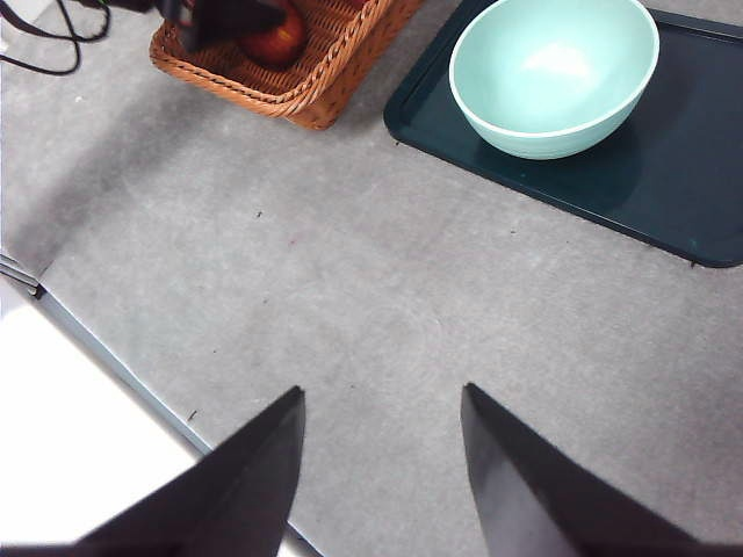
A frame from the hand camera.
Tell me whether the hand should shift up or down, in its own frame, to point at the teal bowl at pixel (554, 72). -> Go up.
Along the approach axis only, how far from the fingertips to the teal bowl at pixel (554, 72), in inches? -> 11.4 in.
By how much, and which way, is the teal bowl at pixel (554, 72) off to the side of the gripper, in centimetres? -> It's 12.1 cm to the right.
